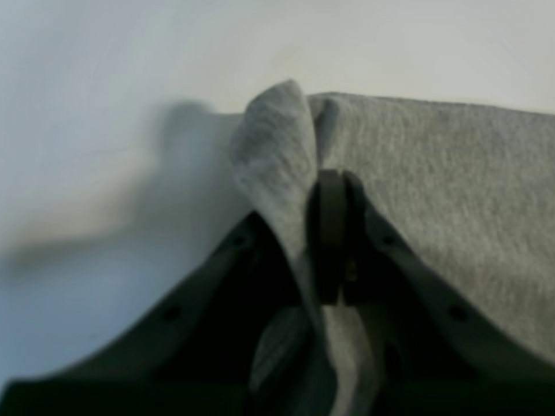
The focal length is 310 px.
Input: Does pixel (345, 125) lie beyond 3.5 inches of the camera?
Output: Yep
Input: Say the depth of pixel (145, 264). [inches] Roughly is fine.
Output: That's 4 inches.
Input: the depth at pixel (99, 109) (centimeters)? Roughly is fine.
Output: It's about 12 centimeters away.
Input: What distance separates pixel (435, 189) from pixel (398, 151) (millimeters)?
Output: My estimate is 21 millimeters.
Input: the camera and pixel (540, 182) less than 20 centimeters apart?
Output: Yep
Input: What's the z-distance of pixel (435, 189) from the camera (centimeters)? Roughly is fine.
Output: Approximately 12 centimeters.
